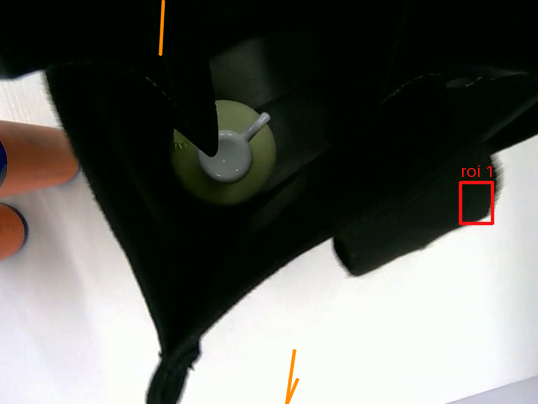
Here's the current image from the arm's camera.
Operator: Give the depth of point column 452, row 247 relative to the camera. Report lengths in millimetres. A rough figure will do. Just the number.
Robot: 410
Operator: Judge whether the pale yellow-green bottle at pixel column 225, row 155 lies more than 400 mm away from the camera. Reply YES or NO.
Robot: NO.
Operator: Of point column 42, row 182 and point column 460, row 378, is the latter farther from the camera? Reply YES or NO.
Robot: YES.
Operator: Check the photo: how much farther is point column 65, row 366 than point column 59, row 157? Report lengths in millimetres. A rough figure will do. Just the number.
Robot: 75
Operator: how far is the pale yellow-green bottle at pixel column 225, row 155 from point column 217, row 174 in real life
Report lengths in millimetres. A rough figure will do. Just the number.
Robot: 12
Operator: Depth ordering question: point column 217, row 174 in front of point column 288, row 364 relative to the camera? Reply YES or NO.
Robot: YES.
